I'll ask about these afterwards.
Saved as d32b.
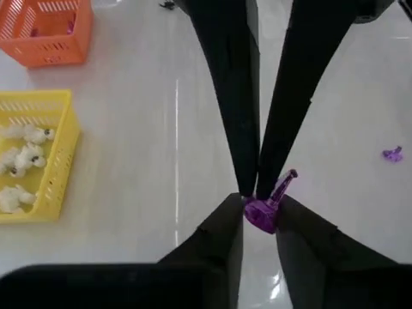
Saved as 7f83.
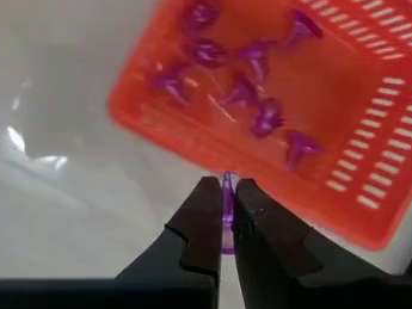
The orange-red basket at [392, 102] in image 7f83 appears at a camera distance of 22 centimeters.
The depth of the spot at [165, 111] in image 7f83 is 21 centimeters.
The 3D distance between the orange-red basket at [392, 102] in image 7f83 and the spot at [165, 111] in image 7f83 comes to 13 centimeters.
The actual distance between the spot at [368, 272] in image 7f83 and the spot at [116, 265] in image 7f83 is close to 19 centimeters.
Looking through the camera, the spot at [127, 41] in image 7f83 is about 20 centimeters away.
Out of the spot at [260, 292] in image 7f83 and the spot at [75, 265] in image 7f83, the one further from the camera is the spot at [75, 265] in image 7f83.
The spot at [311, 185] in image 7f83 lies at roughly 24 centimeters from the camera.
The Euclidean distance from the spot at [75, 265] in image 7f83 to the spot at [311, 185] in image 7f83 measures 15 centimeters.
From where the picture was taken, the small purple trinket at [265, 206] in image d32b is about 10 centimeters away.
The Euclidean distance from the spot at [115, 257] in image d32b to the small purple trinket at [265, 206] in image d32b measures 25 centimeters.
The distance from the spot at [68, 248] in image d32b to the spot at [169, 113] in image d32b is 20 centimeters.
